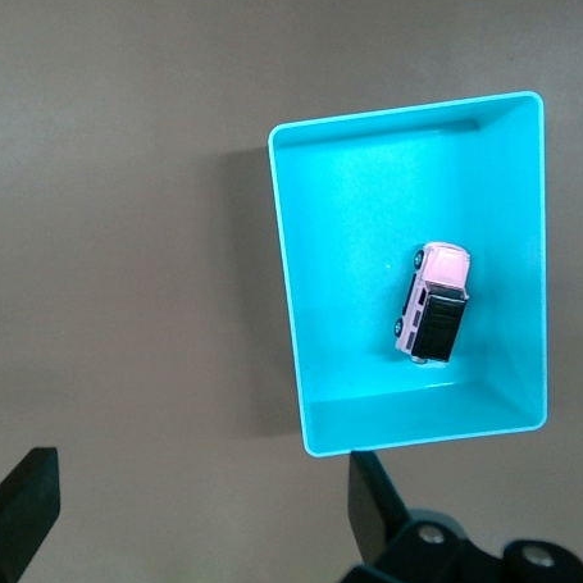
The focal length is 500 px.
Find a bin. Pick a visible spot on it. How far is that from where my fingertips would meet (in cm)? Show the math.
Where the fingertips would meet: at (208, 461), depth ≈ 16.4 cm
Bin: at (341, 265), depth ≈ 55.4 cm
Ahead = object depth - fingertip depth = 55.4 - 16.4 = 39.0 cm
Right of the fingertips ≈ 12.3 cm
Down from the fingertips ≈ -7.7 cm
Straight-line distance = √(ahead² + right² + down²) = √(39.0² + 12.3² + (-7.7)²) = 41.6 cm
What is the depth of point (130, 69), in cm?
51.0
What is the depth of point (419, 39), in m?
0.505
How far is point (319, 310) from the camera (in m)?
0.563
